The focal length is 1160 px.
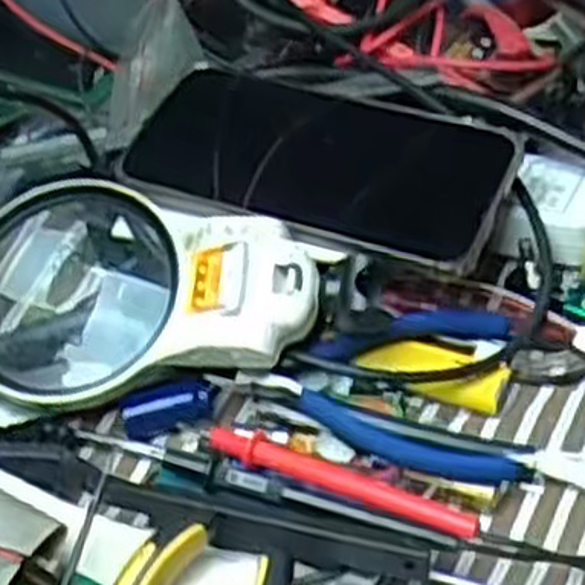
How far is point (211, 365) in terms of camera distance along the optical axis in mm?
449

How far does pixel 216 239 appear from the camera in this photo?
456 millimetres

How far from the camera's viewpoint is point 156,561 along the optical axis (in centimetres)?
38.2

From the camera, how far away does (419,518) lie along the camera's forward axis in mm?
399

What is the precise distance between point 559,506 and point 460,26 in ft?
0.813

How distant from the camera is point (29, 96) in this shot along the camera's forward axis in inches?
22.81

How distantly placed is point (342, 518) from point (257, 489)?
0.032 m

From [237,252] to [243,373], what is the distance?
4.7 centimetres

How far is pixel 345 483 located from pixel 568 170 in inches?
7.52

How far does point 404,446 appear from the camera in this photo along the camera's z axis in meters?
0.434

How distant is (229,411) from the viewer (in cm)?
46.7

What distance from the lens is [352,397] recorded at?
0.471 m

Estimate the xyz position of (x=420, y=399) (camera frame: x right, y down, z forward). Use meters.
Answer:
(0.051, 0.043, 0.471)

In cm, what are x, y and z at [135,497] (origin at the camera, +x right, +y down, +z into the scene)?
(-5.6, 7.3, 41.4)

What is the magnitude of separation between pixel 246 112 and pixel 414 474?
20.3 cm

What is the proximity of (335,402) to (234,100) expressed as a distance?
0.558 ft

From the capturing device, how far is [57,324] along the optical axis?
523mm

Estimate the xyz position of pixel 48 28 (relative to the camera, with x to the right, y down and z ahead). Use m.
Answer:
(-0.121, -0.131, 0.570)
